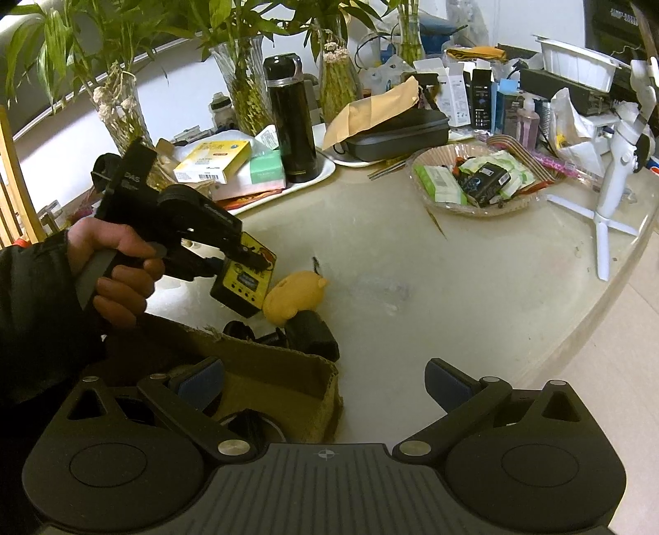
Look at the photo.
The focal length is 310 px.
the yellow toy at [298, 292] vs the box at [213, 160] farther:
The box
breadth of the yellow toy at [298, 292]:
3.7 centimeters
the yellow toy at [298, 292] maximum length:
7.0 centimeters
